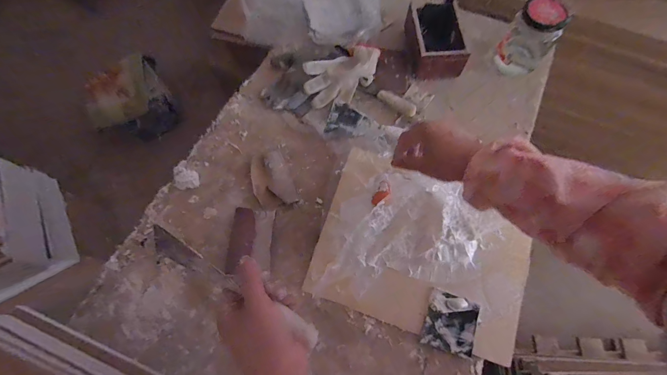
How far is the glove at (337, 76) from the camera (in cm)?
68.1
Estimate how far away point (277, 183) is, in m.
0.585
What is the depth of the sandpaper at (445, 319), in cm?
49.8
